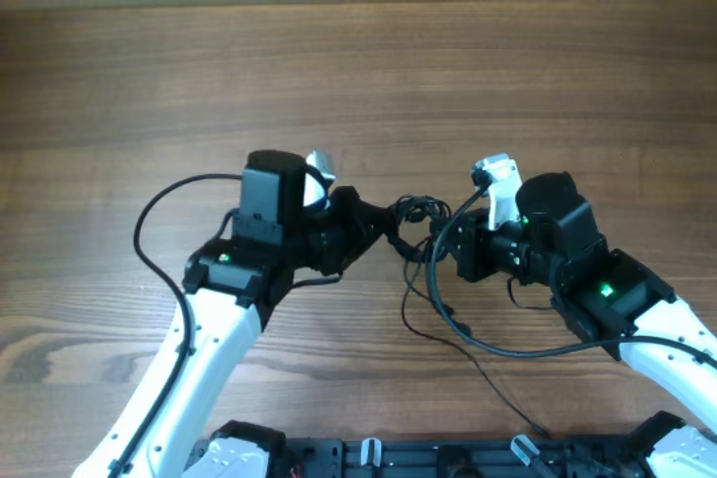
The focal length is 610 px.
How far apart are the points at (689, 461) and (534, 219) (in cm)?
30.3
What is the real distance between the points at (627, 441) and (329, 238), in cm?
41.7
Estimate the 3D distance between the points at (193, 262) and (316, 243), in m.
0.140
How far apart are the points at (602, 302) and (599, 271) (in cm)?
5.4
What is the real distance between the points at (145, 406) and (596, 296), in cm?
38.0
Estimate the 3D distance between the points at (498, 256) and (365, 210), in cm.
18.2
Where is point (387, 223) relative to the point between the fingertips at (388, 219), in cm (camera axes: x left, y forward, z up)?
0.1, -1.6, -0.5
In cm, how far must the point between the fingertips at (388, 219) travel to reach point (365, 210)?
4.5
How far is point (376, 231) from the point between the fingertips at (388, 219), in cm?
5.3
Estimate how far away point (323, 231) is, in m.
0.653
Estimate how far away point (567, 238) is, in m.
0.539
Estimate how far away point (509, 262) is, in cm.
63.6
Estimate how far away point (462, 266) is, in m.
0.652
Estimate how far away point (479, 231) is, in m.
0.639
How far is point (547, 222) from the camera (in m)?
0.548
